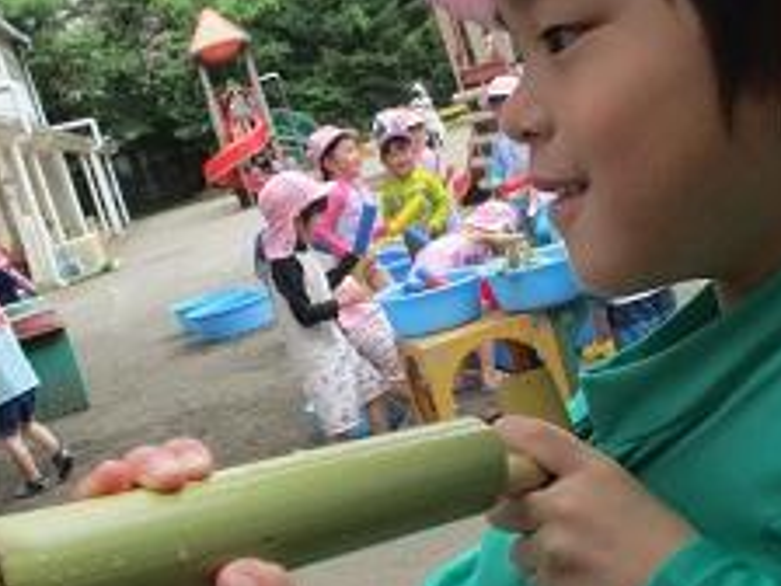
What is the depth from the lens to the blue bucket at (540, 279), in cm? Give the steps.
Edge pixels: (495, 302), (572, 268)
Real size parallel to the image plane ~ 35.6 cm
Size in pixels = sqrt((572 - 495)**2 + (302 - 268)**2) = 84 px
Focal length ~ 1560 px
Depth = focal length * real size / size in pixels = 1560 * 35.6 / 84 = 661.1 cm
